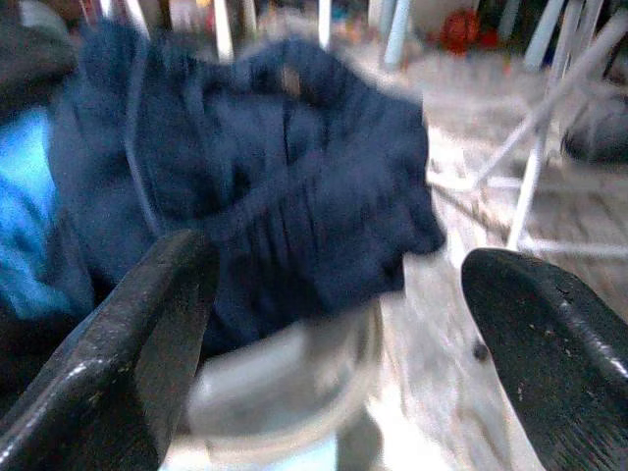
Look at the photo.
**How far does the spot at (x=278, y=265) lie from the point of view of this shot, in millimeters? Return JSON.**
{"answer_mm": 193}

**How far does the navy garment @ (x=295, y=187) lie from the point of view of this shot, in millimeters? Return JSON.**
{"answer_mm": 193}

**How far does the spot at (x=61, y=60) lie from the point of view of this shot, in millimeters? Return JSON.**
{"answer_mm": 225}

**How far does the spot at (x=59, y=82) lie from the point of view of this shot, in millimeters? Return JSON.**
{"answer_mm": 222}

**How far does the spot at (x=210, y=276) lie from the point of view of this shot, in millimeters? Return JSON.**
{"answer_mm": 94}

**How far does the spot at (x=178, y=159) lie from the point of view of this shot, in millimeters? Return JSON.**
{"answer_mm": 188}

